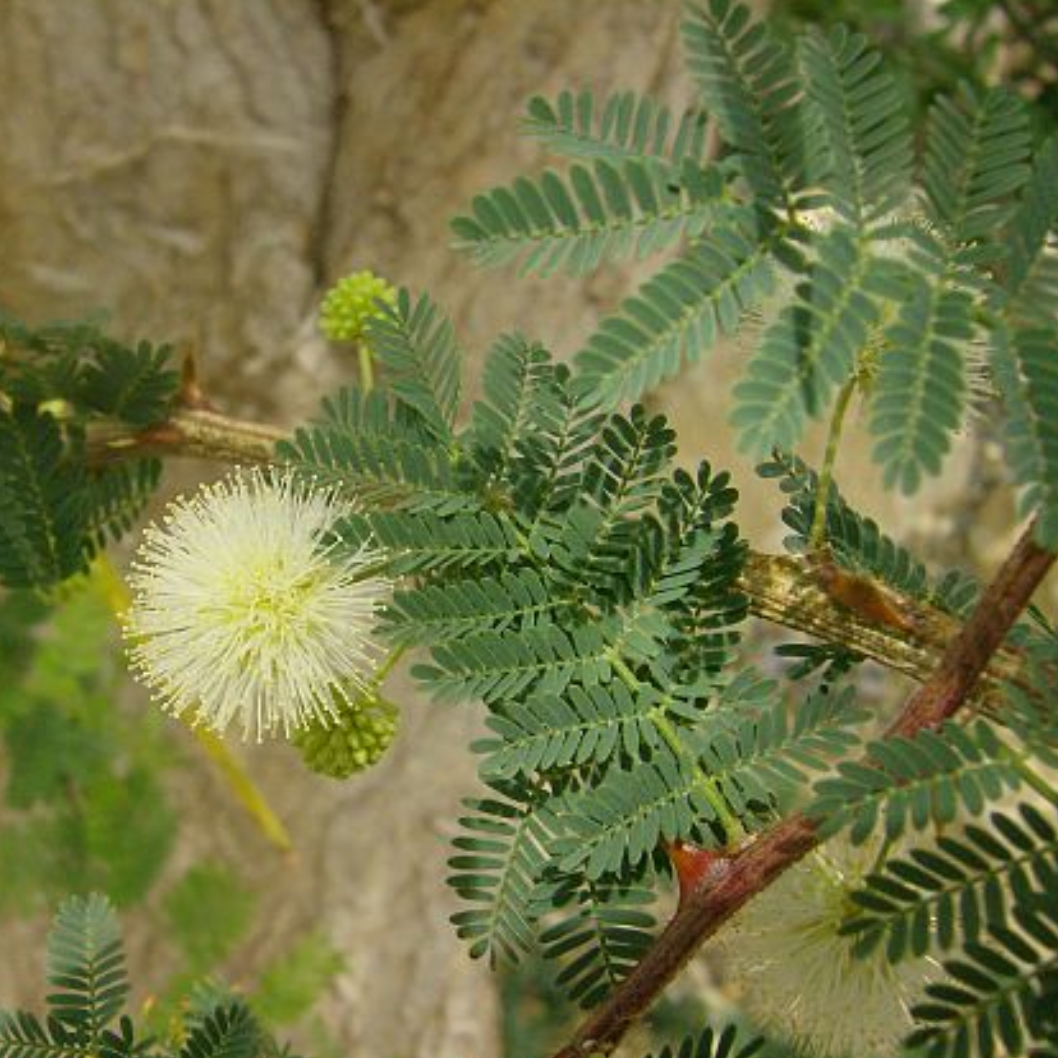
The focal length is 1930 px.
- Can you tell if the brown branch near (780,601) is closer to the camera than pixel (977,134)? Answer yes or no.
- no
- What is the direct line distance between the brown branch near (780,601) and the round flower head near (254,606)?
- ~0.043 m
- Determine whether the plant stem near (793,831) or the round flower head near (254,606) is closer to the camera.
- the plant stem
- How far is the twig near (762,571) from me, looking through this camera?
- ~0.151 m
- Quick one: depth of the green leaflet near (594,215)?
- ~0.133 m
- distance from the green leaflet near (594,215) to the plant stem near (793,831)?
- ~0.045 m
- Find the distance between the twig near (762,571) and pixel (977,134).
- ~0.038 m
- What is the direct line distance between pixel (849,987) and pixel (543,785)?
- ~0.030 m
